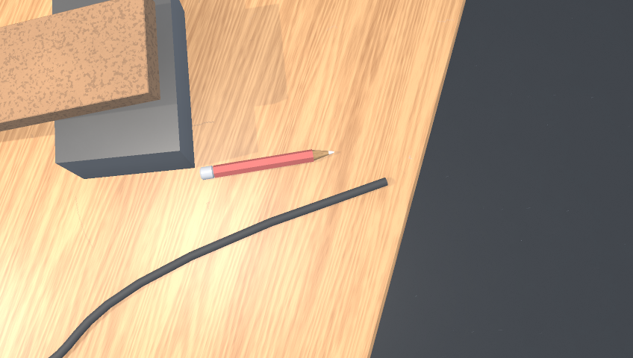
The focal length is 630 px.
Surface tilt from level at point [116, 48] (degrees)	15
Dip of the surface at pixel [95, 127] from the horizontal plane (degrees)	0
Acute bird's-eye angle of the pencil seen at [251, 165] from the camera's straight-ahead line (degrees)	81
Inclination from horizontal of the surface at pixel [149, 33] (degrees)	75
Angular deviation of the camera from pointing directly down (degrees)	12
